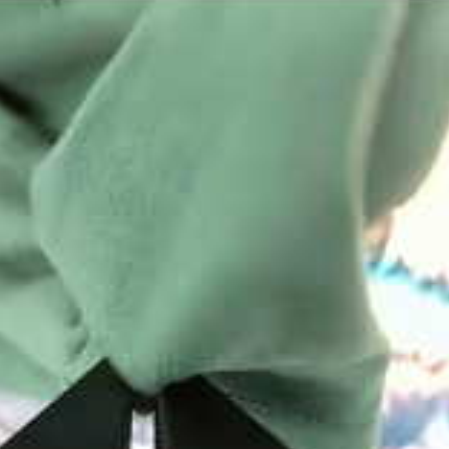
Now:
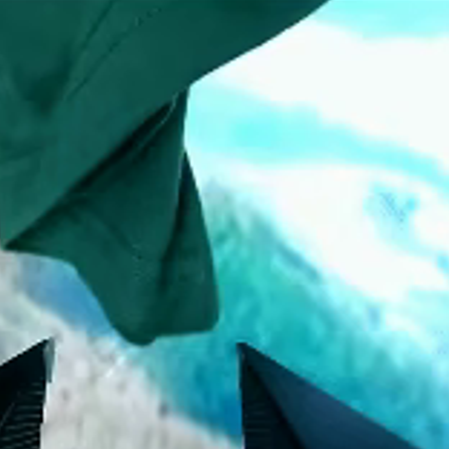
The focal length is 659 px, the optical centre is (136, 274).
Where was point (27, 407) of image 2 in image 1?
on the gripper
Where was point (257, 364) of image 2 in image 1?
on the gripper
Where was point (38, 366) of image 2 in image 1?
on the gripper
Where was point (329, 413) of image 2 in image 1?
on the gripper
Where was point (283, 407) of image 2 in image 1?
on the gripper
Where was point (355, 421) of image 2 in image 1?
on the gripper
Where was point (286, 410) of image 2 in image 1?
on the gripper
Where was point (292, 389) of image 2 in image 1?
on the gripper
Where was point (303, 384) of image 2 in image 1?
on the gripper
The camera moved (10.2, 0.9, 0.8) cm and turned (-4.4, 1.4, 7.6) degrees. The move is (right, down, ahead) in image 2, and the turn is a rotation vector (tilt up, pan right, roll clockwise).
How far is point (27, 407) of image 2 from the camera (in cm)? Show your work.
In image 1: it moves with the camera, so can't triangulate
Depth ≈ 17.2 cm
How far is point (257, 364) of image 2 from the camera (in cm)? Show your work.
In image 1: it moves with the camera, so can't triangulate
Depth ≈ 18.0 cm
